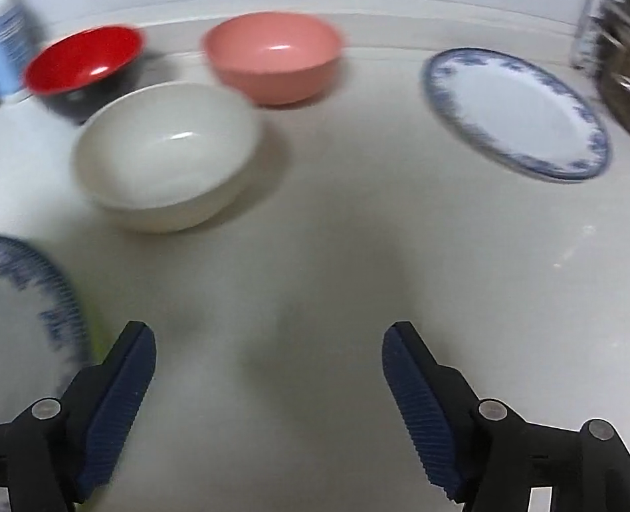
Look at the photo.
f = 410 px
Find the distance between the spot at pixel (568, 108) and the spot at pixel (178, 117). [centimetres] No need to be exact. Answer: 40
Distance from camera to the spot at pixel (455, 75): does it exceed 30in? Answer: No.
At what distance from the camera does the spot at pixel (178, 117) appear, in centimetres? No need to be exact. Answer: 28
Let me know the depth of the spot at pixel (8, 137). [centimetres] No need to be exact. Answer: 31
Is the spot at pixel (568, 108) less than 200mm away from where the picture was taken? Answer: No.
